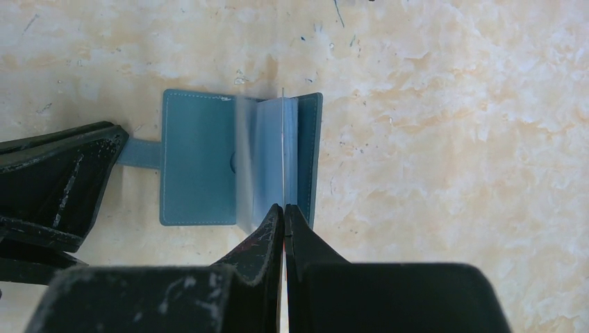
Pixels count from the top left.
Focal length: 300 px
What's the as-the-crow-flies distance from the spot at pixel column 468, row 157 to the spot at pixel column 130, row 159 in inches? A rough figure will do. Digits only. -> 12
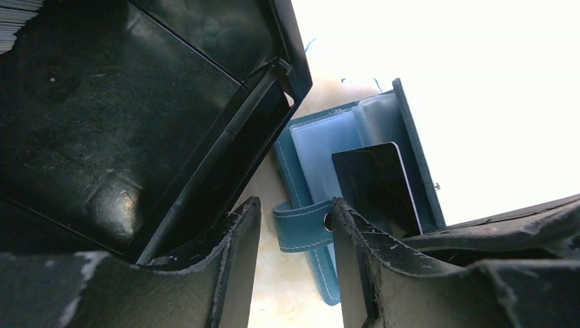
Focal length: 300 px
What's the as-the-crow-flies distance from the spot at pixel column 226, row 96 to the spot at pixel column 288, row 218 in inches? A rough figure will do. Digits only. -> 3
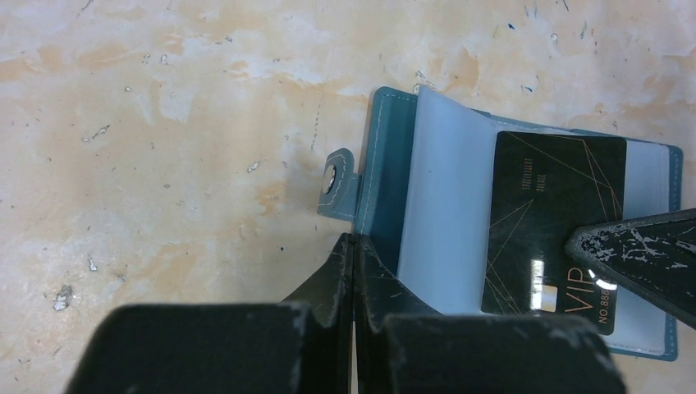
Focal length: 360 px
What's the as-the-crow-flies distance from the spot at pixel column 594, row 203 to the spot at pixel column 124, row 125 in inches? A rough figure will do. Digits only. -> 8
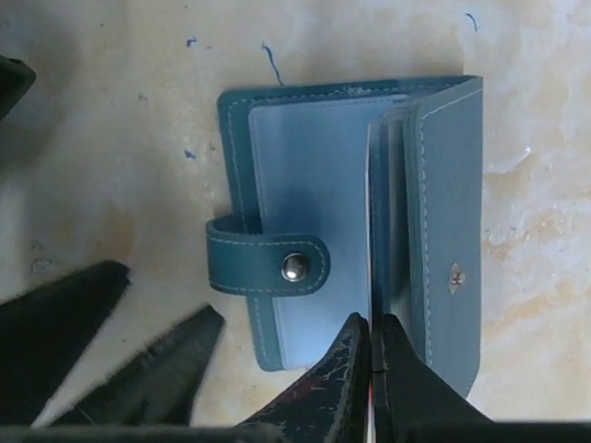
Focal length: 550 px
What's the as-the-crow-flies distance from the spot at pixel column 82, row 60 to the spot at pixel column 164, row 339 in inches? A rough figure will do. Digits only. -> 4
